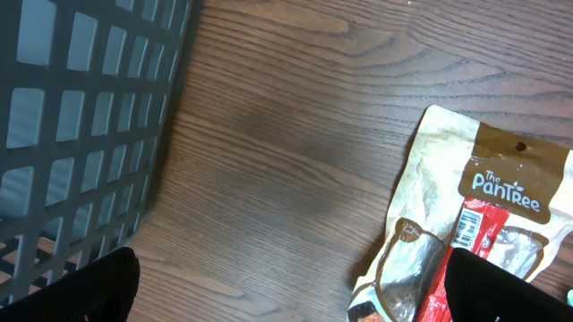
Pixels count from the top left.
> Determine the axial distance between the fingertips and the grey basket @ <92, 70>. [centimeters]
7.7 cm
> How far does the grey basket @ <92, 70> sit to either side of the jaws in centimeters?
9.5 cm left
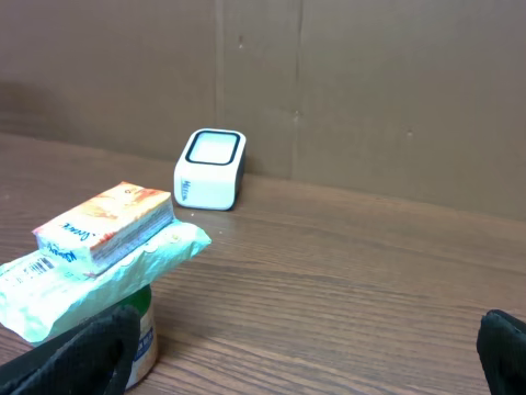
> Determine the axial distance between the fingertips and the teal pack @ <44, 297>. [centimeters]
8.9 cm
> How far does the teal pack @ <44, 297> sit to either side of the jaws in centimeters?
15.5 cm left
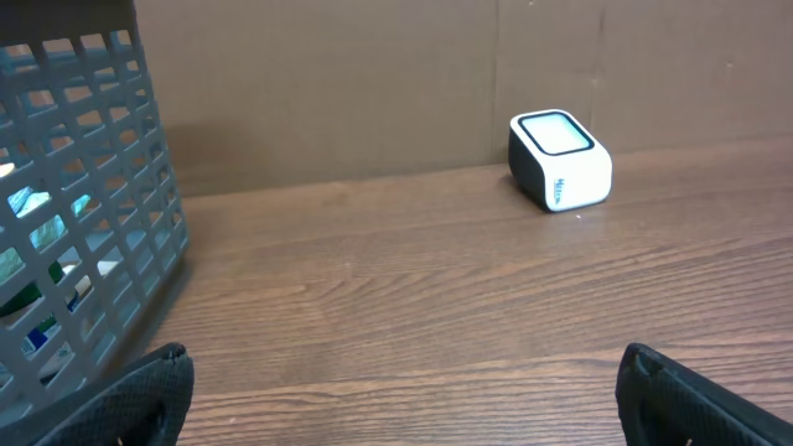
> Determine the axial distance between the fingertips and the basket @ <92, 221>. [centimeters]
17.1 cm
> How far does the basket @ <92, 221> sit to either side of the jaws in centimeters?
20.6 cm left
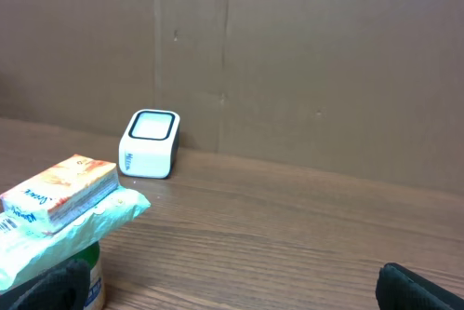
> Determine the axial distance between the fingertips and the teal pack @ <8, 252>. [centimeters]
8.9 cm
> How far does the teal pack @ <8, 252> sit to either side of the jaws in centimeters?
15.5 cm left
